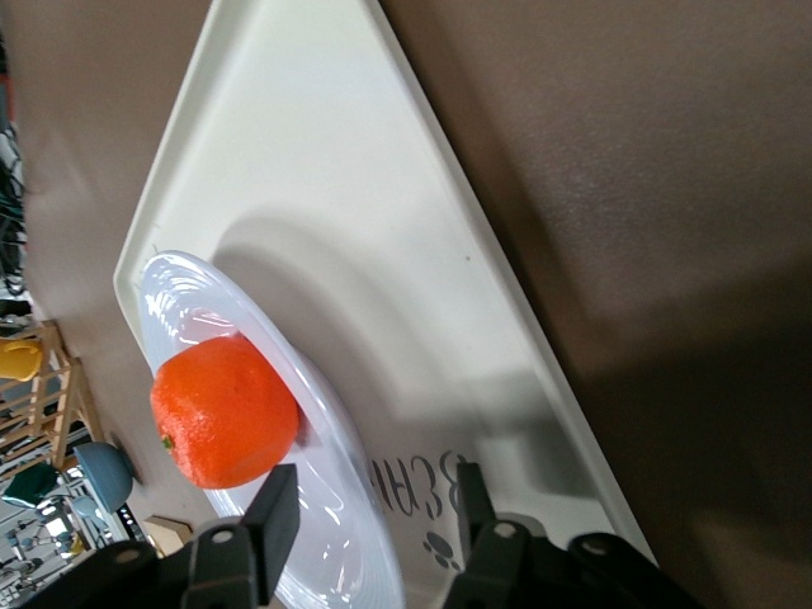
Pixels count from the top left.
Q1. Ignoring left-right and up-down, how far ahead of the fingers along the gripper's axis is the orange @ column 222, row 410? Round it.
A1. About 5 centimetres

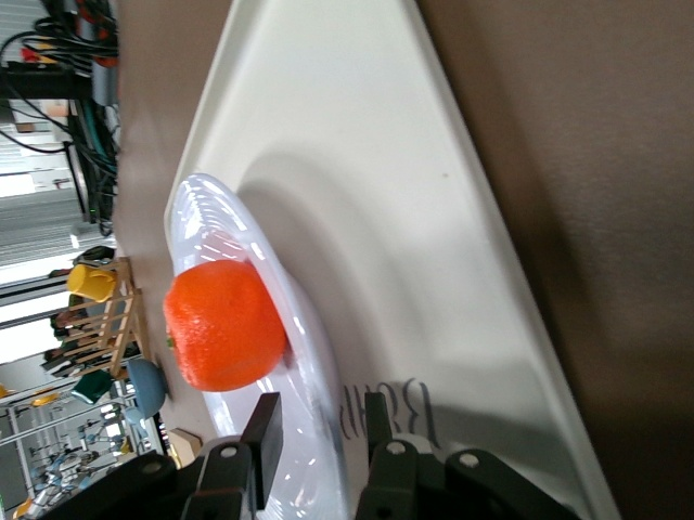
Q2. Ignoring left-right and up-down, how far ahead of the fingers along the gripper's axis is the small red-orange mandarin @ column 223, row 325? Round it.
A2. About 5 centimetres

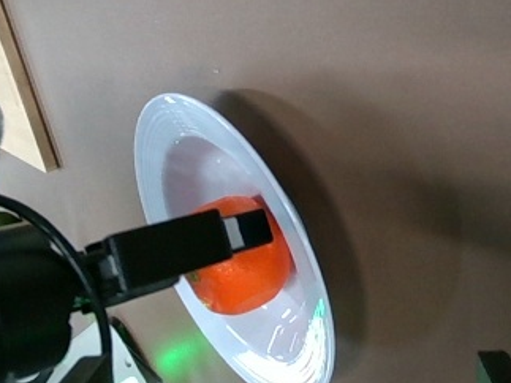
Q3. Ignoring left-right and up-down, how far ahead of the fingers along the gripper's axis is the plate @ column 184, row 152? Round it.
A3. About 26 centimetres

